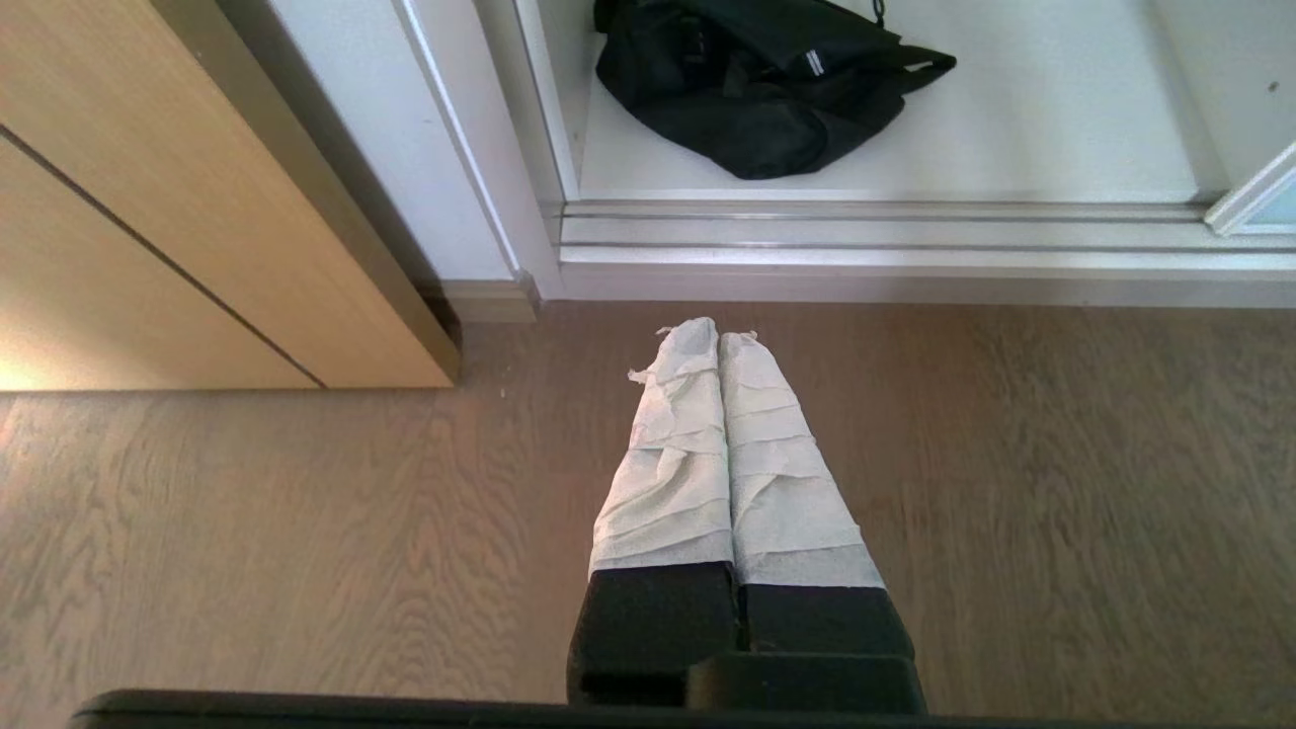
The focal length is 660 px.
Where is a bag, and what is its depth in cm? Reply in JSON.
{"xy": [758, 80], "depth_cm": 72.2}
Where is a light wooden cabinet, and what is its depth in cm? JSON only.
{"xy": [151, 201], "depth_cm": 44.1}
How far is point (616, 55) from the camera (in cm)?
78.8
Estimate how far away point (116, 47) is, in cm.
33.2
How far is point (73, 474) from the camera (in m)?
0.74
